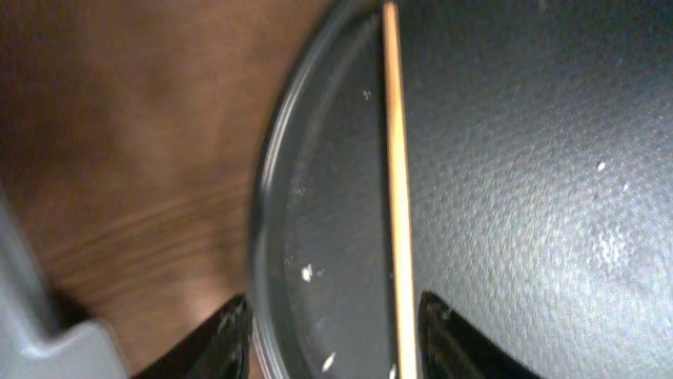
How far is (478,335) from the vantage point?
69 millimetres

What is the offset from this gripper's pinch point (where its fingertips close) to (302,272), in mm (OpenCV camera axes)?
(-16, 5, 69)

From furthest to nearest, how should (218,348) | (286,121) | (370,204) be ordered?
1. (370,204)
2. (286,121)
3. (218,348)

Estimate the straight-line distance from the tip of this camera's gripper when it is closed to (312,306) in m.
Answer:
0.077

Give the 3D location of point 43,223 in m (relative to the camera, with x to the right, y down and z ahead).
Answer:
(-0.139, 0.016, 0.160)

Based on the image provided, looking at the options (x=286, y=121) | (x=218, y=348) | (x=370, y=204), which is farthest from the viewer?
(x=370, y=204)

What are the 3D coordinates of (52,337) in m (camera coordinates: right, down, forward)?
(-0.121, 0.062, 0.143)

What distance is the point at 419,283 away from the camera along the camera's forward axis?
0.170m

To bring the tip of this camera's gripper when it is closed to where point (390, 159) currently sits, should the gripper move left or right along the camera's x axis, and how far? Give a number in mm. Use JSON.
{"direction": "right", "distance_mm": 26}

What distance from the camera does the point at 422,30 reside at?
152mm

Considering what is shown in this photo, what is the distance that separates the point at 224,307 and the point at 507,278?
0.480 ft

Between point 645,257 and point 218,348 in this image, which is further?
point 645,257

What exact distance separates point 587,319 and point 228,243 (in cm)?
19.0

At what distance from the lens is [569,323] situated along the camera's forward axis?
0.178 meters

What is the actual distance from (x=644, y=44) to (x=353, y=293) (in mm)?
180

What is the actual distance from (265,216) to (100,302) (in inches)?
3.90

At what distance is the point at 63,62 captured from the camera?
0.150 metres

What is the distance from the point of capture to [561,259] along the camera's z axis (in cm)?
17.2

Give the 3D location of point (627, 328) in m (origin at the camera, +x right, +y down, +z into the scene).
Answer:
(0.154, 0.074, 0.180)

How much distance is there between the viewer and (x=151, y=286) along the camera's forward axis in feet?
0.549

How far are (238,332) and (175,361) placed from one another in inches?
0.99

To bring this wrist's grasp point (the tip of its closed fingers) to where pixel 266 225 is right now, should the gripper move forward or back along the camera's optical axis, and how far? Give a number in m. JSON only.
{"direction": "forward", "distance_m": 0.052}

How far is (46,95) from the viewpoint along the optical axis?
151 mm

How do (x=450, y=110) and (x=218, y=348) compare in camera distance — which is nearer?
(x=218, y=348)

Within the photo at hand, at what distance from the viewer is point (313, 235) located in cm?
16.3

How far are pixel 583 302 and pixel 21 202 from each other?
0.922ft

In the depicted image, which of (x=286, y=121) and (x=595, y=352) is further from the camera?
(x=595, y=352)
